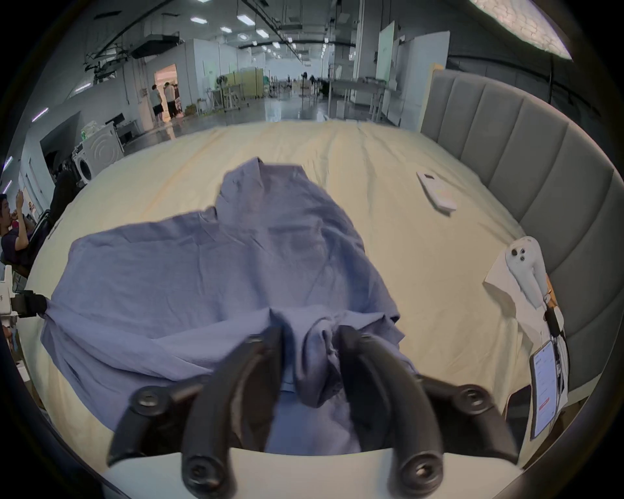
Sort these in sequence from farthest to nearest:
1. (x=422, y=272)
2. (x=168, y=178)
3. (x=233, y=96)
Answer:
(x=233, y=96) > (x=168, y=178) > (x=422, y=272)

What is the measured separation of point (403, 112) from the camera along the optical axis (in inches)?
90.42

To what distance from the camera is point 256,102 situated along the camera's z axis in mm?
3469

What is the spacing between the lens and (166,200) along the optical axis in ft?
0.898

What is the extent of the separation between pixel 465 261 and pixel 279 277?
0.213 meters

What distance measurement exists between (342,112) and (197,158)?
279.8 centimetres

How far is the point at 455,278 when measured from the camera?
6.29 inches

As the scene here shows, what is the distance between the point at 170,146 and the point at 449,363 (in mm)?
975

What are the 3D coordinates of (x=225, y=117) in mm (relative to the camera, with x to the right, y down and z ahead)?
(-1816, -2752, 2922)

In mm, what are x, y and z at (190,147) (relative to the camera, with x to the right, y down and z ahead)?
(-390, -329, 451)

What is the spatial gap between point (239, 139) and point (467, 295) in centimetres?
57.2

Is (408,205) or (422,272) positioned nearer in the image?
(422,272)

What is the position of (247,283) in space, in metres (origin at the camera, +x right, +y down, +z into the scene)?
(-0.061, 0.032, 0.166)

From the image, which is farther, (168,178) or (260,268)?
(168,178)

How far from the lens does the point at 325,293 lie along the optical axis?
0.527 ft

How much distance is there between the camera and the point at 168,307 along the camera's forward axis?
148mm

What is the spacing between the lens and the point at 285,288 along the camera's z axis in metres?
0.163

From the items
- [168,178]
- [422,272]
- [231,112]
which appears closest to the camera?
[422,272]

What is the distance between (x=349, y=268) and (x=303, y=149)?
27.9cm

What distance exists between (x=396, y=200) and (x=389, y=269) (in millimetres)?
114

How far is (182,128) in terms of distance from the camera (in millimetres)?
3201

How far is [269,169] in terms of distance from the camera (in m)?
0.255
